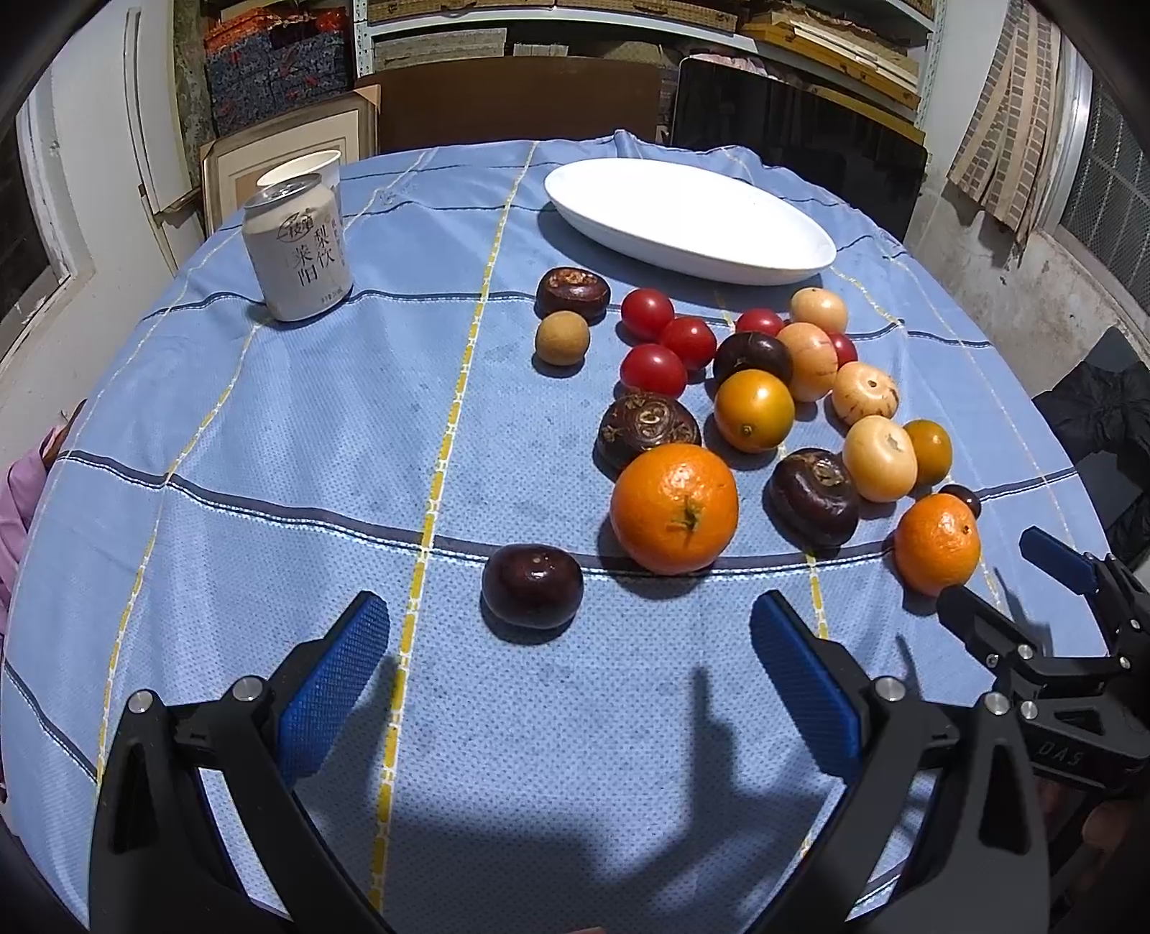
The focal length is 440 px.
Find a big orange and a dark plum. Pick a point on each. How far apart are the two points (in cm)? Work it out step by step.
Big orange: at (674, 506), depth ≈ 13.6 cm
Dark plum: at (532, 586), depth ≈ 13.1 cm
Offset across the image ≈ 5.0 cm
Depth offset = 13.6 - 13.1 = 0.5 cm
Straight-line distance = √(offset across the image² + depth offset²) = √(5.0² + 0.5²) = 5.0 cm
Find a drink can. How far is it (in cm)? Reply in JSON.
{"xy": [298, 248], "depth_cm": 20.5}
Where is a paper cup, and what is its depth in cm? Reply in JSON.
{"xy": [302, 164], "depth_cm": 25.0}
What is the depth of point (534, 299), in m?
0.260
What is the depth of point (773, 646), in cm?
9.4
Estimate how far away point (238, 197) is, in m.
0.909
